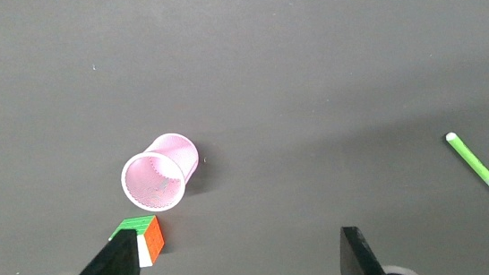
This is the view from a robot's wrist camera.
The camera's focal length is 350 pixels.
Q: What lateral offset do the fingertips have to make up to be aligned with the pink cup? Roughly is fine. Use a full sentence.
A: Laterally, the pink cup lies away from the gripper tips by 16 cm to the left.
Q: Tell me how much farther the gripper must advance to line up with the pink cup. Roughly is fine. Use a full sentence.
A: Ignoring sideways offset, the pink cup is ahead of the fingertips along the approach axis by 37 cm.
